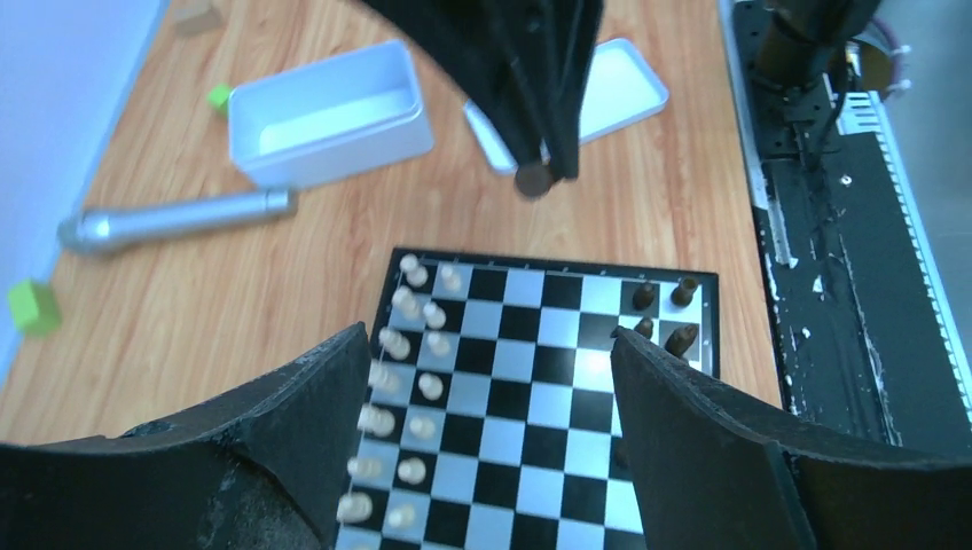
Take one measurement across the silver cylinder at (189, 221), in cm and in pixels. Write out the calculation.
Real size: about 23.3 cm
Opposite edges: (60, 236), (295, 209)
Apparent size = sqrt((295 - 60)^2 + (236 - 209)^2) = 237 px
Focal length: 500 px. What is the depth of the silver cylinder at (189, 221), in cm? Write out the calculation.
Distance = focal length * real size / apparent size = 500 * 23.3 / 237 = 49.2 cm
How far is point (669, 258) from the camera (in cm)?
43.5
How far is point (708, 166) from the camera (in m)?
0.465
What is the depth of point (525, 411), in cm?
38.4
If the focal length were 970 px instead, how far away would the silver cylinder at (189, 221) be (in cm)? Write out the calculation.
Distance = focal length * real size / apparent size = 970 * 23.3 / 237 = 95.4 cm
